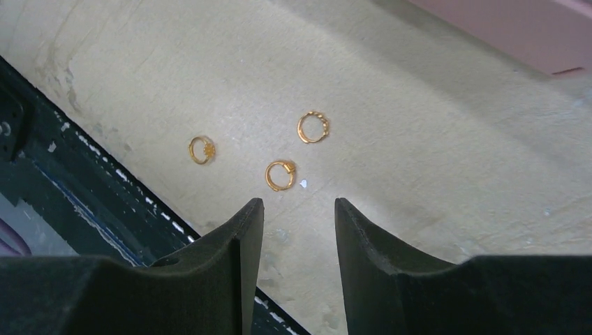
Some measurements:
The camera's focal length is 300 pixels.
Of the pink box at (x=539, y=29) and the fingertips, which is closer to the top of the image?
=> The pink box at (x=539, y=29) is nearer the top of the image than the fingertips.
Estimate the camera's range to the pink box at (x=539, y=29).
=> Estimated at 11.4 cm.
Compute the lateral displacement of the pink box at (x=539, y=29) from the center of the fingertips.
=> It's 9.2 cm to the right.
